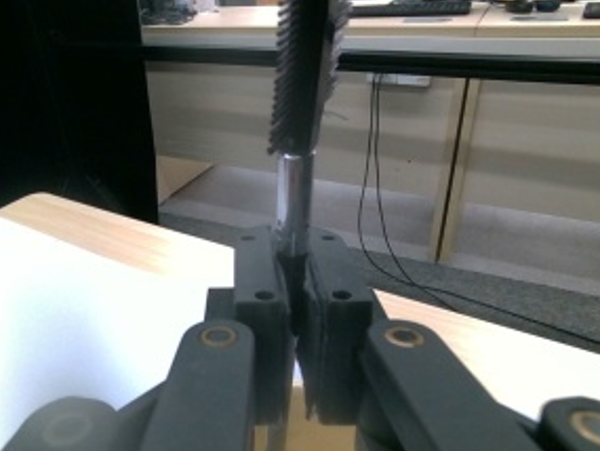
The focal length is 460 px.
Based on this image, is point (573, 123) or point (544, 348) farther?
point (573, 123)

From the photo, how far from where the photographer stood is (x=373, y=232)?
162.4 cm

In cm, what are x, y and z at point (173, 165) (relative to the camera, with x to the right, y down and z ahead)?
(-55.8, -26.4, 196.7)

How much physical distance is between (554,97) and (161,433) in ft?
4.562

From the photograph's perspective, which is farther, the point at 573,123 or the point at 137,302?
the point at 573,123

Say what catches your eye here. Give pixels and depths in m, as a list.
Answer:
- thin brush [306, 100]: 0.081 m

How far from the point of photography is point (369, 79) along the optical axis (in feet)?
4.474

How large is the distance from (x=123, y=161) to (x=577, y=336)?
1.418m

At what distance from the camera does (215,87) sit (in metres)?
1.583

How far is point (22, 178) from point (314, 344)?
5.327ft

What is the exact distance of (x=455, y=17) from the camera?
1.303m

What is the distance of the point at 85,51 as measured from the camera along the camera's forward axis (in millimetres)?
1255

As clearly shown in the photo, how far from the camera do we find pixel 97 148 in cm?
144.0

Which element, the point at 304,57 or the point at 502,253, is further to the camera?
the point at 502,253

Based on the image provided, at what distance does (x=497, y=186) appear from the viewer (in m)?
1.393

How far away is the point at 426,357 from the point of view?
0.068 metres

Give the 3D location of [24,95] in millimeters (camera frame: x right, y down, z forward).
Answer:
(-879, -415, 1367)

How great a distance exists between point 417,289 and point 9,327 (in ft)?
4.252
